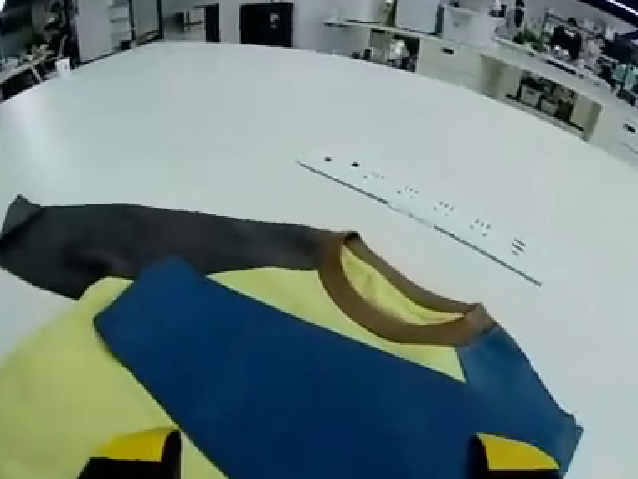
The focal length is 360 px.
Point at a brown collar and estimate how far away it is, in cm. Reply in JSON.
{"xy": [454, 332], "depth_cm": 22.4}
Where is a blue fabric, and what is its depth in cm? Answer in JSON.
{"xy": [339, 436], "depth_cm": 16.7}
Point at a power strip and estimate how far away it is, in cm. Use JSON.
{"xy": [457, 220], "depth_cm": 32.4}
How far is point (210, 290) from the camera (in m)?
0.235
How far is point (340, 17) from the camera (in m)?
2.114
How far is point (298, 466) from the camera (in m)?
0.155
